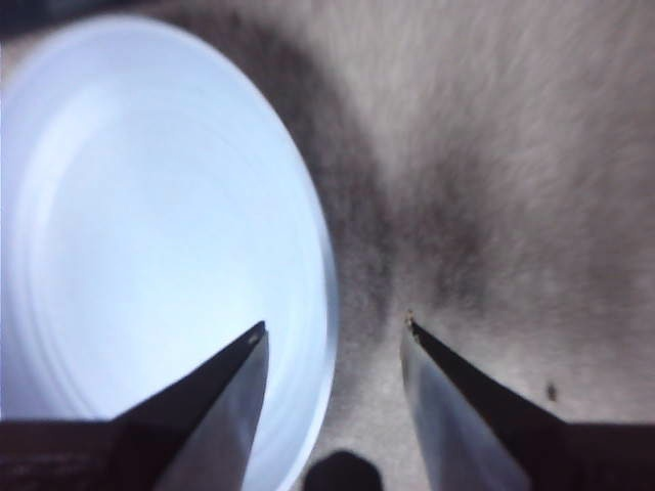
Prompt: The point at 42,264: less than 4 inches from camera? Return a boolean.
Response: false

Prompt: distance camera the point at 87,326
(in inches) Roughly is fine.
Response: 8 inches

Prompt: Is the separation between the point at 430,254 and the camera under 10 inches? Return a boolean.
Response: true

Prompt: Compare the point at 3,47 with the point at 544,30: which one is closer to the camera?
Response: the point at 544,30

